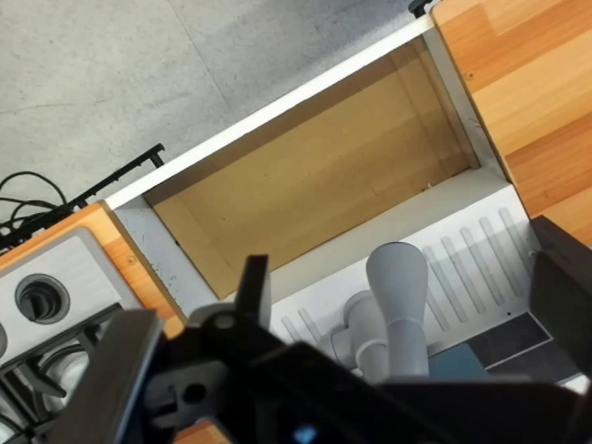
Q1. If you measured straight from the point at column 289, row 104 to the point at column 478, row 26 with a ruler, what would you get? (in cm) Roughly is fine.
A1. 16 cm.

Q2. Out of the point at column 162, row 174 and the point at column 478, row 26, which one is the farther away?
A2. The point at column 162, row 174.

Q3. How far away does the point at column 267, row 184 sit from the point where this was shot? (in cm) Roughly is fine.
A3. 51 cm.

